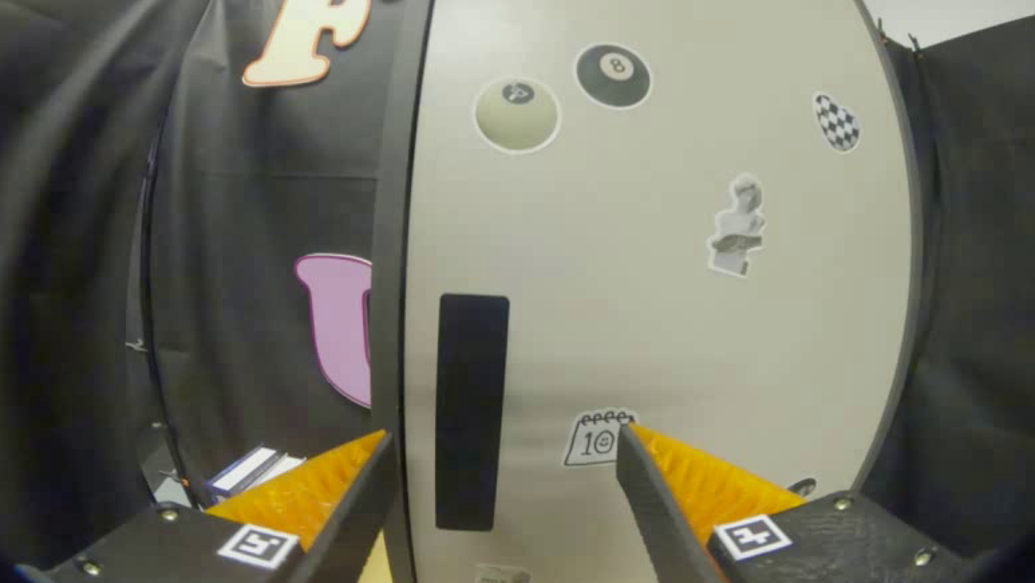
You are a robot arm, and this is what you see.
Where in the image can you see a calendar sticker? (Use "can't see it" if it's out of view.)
596,437
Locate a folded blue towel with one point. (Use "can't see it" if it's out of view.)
can't see it
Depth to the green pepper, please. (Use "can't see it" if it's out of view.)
can't see it
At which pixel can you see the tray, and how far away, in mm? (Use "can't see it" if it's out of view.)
can't see it
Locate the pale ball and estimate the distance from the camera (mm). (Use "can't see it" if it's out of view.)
517,114, 218 mm
